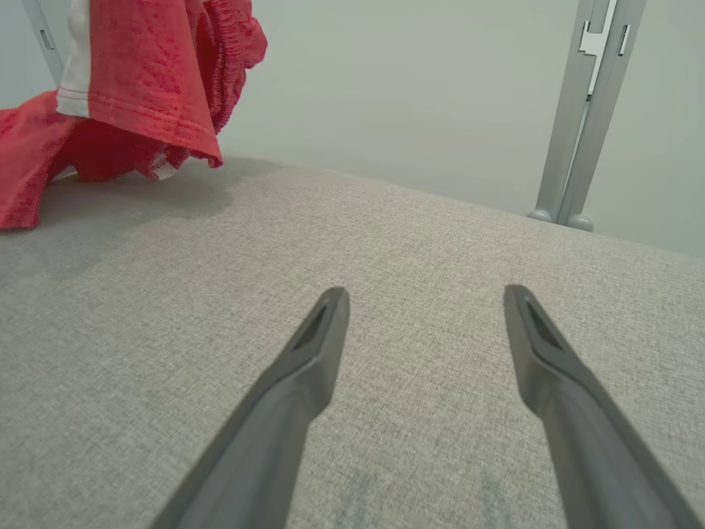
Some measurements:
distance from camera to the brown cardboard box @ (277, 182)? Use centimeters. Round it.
brown cardboard box not found
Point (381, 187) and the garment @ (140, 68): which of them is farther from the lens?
point (381, 187)
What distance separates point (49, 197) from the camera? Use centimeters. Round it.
38
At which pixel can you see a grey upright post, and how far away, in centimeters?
(597, 103), 48 cm
